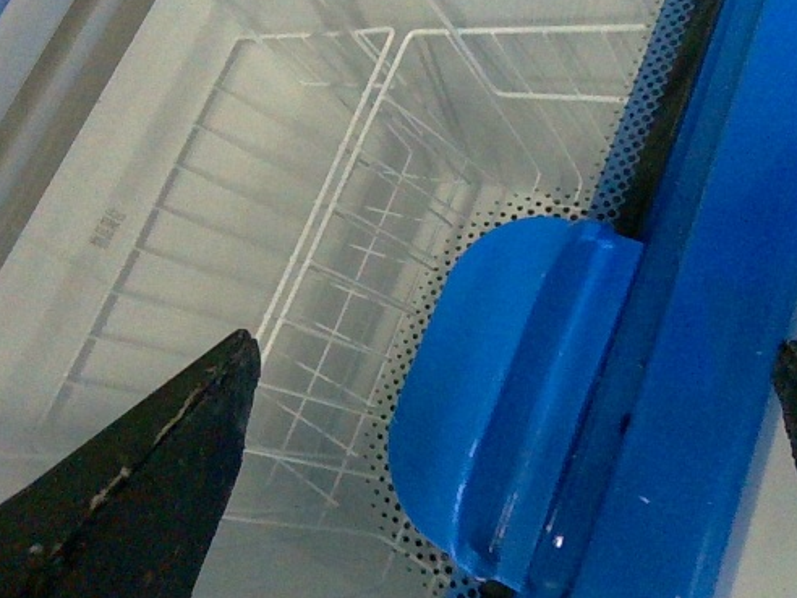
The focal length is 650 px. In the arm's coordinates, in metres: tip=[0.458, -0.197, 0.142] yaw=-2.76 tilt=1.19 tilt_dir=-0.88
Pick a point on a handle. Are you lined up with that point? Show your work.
Handle: at (507, 391)
Going straight down, the gripper lands at: (616, 416)
Error right in the picture: about -0.017 m
Error up in the picture: about 0.004 m
Picture right, in the arm's axes = (cos(yaw), sin(yaw)) = (cos(-2.76), sin(-2.76)) = (-0.928, -0.372)
Picture up, in the arm's axes = (-sin(yaw), cos(yaw)) = (0.372, -0.928)
Move = error right * picture right + error up * picture up = -0.017 * (-0.928, -0.372) + 0.004 * (0.372, -0.928) = (0.017, 0.003) m
Target = tip + move = (0.458, -0.197) + (0.017, 0.003) = (0.475, -0.194) m
Length of the move = sqrt(0.017^2 + 0.003^2) = 0.017 m
Lined up (within 0.02 m)? 0.017 < 0.02, so yes
